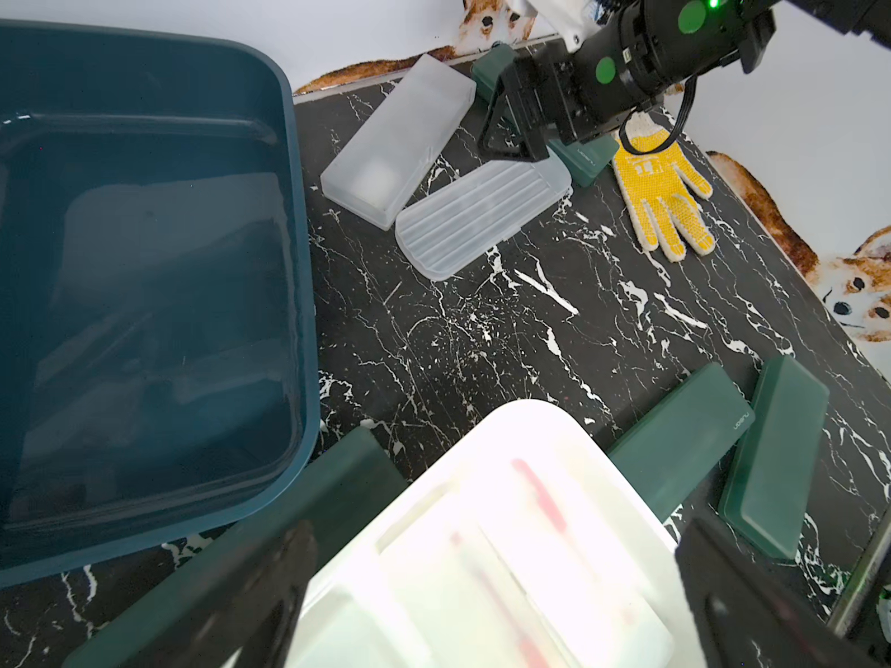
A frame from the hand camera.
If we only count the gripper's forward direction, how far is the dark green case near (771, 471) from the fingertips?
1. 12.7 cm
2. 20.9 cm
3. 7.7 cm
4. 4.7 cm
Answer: 2
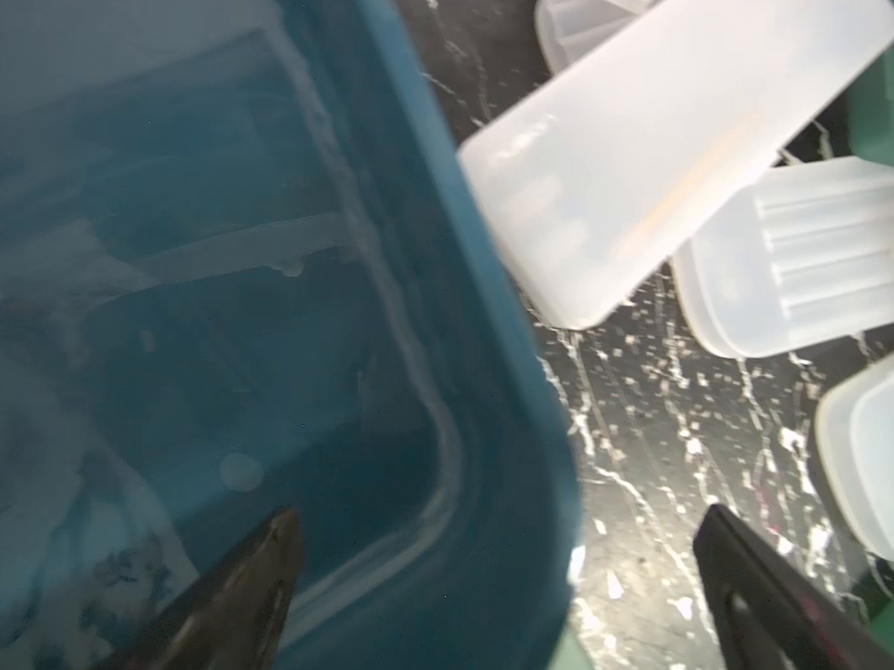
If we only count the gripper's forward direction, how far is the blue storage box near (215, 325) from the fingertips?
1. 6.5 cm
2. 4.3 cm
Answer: 1
